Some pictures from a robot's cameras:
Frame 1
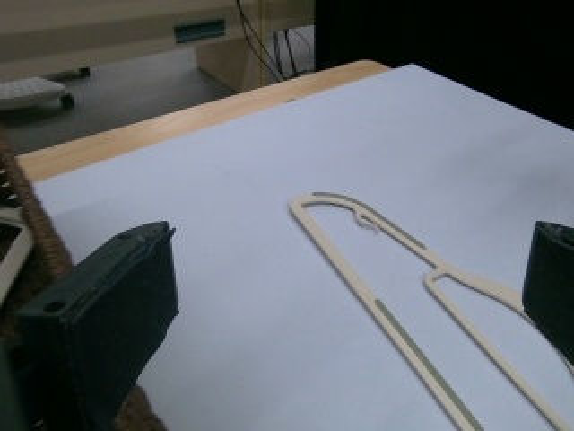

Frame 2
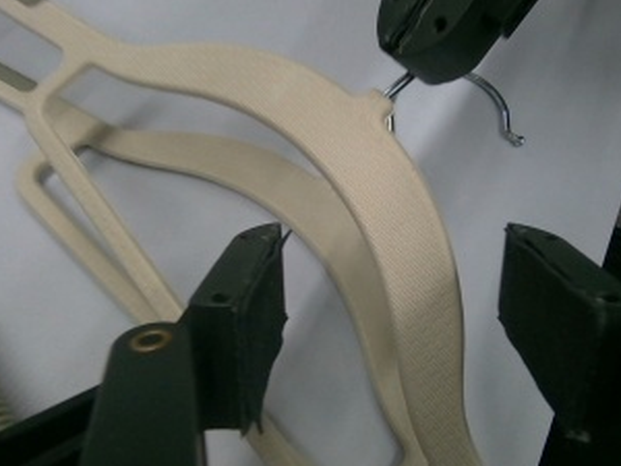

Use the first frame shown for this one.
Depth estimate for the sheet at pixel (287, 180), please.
41.0 cm.

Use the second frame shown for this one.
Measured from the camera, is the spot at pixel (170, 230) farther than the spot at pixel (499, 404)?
Yes.

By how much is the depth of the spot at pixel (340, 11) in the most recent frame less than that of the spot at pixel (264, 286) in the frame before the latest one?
11.6 cm.

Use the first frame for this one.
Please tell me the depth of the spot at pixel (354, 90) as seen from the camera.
58.5 cm.

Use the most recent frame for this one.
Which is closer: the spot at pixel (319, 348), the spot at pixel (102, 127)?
The spot at pixel (319, 348).

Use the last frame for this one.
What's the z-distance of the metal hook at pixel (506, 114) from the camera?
16.7 cm.

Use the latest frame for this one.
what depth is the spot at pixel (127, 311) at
13.6 cm.

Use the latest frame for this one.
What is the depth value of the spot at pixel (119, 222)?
14.7 cm.

